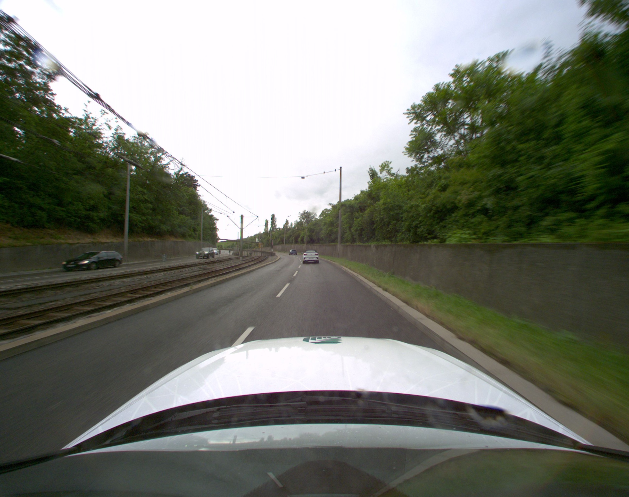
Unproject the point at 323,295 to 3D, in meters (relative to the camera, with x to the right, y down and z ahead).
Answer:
(0.14, 1.54, 7.52)

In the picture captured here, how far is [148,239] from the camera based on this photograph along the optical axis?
3382cm

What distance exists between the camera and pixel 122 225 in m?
30.1

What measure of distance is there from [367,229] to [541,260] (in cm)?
1673

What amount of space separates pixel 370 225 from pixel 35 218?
91.6ft

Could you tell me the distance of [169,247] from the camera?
127 feet

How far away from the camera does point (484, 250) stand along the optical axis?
498 centimetres

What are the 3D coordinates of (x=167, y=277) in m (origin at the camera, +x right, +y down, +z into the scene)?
(-8.50, 1.71, 13.25)

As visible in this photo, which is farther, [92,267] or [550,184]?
[92,267]

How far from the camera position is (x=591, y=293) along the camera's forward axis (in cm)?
300

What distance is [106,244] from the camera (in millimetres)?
24195

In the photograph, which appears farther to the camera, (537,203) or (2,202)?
(2,202)

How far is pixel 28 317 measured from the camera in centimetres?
602

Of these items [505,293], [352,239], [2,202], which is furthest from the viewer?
[352,239]

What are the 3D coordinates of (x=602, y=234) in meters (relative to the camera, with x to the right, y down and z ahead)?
(3.84, -0.17, 3.19)

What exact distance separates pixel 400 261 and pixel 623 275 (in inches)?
288

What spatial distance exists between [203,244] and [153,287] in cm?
5442

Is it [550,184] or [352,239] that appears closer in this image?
[550,184]

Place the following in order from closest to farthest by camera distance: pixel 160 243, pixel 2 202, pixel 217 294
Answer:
pixel 217 294, pixel 2 202, pixel 160 243

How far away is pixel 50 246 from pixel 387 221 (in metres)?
25.7

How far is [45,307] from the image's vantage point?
696 centimetres

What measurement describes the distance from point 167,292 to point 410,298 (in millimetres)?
8501

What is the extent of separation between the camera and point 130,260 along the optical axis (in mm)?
27987
